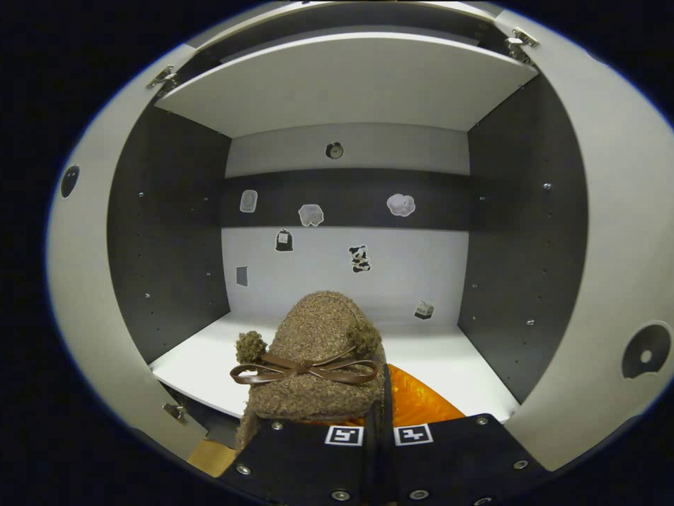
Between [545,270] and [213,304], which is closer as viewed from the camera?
[545,270]

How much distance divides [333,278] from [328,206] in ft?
0.493

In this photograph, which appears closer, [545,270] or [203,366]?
[545,270]

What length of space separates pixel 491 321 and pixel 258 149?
21.38 inches

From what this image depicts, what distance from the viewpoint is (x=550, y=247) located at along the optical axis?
0.141 meters

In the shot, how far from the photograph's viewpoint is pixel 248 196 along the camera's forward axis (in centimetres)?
41.7

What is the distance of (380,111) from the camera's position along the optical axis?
0.306 meters

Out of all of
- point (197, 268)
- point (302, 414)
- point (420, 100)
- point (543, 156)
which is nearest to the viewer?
point (302, 414)

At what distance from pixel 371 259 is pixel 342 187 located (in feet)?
0.517

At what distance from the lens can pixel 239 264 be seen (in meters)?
0.446

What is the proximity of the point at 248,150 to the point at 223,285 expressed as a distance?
12.88 inches

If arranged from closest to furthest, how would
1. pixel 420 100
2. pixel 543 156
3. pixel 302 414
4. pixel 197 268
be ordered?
1. pixel 302 414
2. pixel 543 156
3. pixel 420 100
4. pixel 197 268

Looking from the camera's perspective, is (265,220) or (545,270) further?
(265,220)

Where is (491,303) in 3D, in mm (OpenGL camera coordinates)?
(223, -85, -266)

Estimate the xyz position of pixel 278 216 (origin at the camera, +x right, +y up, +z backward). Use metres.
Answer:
(-0.113, 0.079, -0.416)

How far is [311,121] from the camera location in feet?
1.181

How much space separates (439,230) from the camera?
0.374m

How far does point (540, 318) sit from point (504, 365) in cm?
10.5

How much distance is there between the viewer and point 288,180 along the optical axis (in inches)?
15.79

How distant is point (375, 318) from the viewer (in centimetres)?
42.4

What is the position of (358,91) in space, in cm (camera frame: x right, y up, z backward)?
(1.7, 26.3, -24.3)

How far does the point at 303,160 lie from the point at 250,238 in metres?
0.199

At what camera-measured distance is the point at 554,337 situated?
4.66 inches
